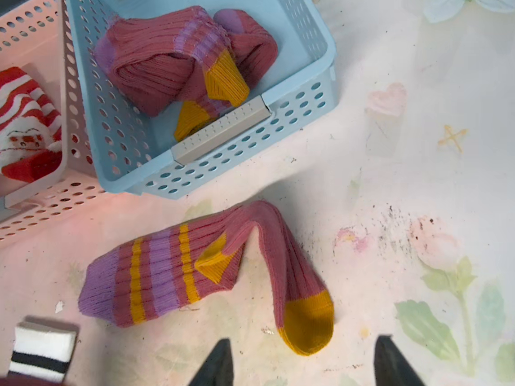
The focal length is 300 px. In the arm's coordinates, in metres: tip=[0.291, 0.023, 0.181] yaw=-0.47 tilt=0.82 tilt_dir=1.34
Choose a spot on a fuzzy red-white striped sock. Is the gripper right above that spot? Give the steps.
Fuzzy red-white striped sock: pixel (14, 128)
Where the gripper would land: (348, 311)
Offset right in the picture ≈ -0.333 m
Offset up in the picture ≈ 0.164 m
Picture right, in the arm's axes = (cos(yaw), sin(yaw)) = (cos(-0.47), sin(-0.47)) = (0.892, -0.453)
Picture up, in the arm's axes = (-sin(yaw), cos(yaw)) = (0.453, 0.892)
Move = offset right × picture right + offset up × picture up = -0.333 × (0.892, -0.453) + 0.164 × (0.453, 0.892) = (-0.223, 0.297) m
Goal = tip + move = (0.291, 0.023) + (-0.223, 0.297) = (0.068, 0.320) m
Distance to move = √((-0.223)² + 0.297²) = 0.371 m
Lined up (within 0.02 m)? 0.371 ≥ 0.02, so no
